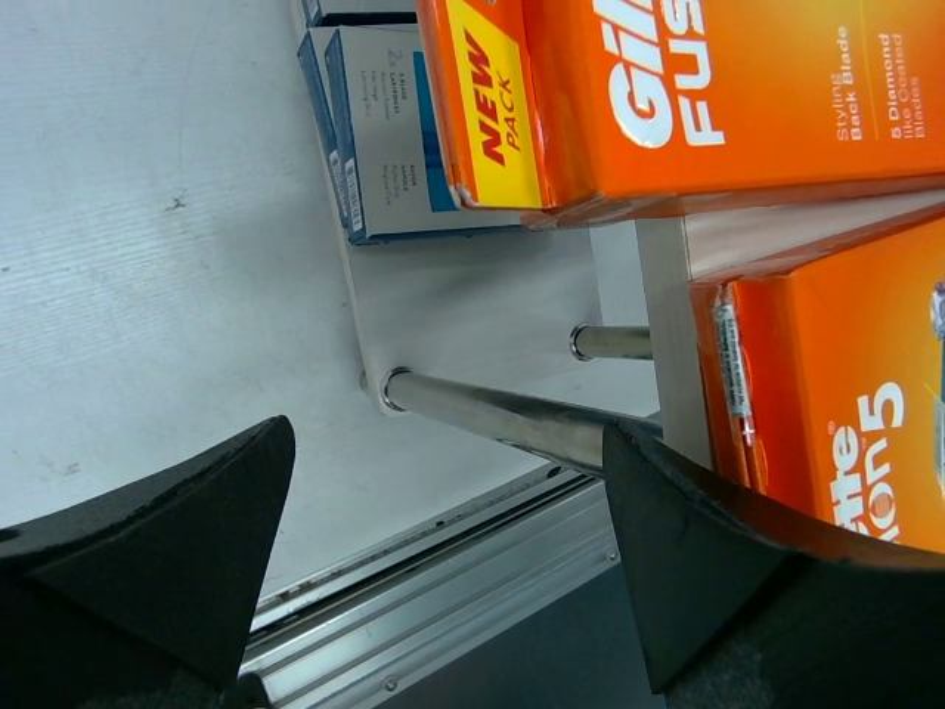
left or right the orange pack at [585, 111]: right
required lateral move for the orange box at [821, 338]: right
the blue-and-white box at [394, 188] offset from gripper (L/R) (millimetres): 40 to the left
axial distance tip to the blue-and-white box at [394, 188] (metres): 0.20
